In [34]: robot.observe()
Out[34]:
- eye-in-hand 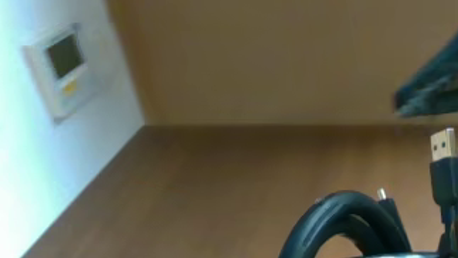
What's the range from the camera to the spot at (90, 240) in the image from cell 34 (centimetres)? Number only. 70.7
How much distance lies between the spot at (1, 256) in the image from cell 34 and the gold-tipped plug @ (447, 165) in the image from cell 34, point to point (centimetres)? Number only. 65.8
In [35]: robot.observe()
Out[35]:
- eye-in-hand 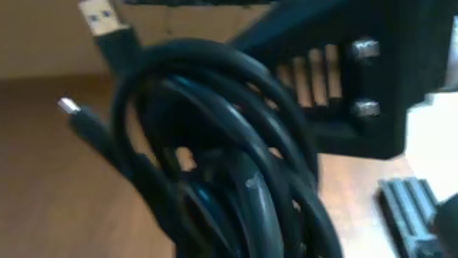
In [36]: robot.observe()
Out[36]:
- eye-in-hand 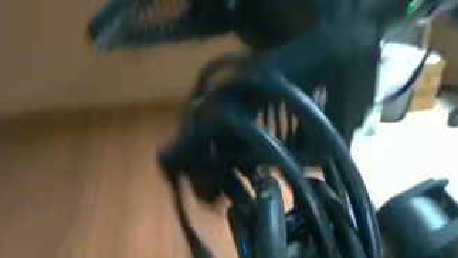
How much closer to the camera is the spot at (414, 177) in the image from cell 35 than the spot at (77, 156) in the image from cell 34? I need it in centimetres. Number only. 28.4
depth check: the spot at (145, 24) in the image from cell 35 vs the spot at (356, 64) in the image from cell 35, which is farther spot at (145, 24) in the image from cell 35
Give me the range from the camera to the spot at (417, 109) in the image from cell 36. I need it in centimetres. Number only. 243.6
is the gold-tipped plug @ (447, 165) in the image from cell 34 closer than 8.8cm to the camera nope
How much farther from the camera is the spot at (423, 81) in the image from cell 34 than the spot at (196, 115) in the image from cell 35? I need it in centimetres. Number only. 8.5
